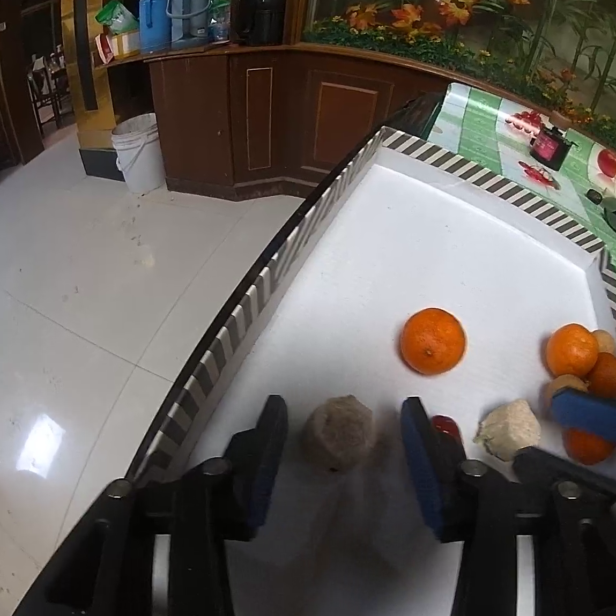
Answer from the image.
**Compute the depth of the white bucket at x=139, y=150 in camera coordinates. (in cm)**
The camera is 121.9 cm from the white bucket at x=139, y=150.

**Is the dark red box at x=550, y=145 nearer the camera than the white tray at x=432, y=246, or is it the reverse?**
The nearer one is the white tray.

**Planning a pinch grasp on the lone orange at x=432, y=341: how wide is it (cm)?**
It's about 3.1 cm across.

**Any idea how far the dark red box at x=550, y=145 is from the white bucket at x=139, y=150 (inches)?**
They're about 65.7 in apart.

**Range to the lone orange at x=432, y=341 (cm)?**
Its depth is about 13.8 cm.

